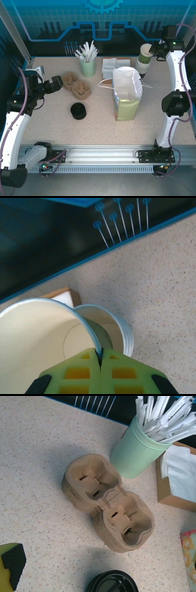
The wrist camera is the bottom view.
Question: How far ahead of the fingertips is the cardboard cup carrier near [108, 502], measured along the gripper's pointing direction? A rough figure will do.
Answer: 0.22 meters

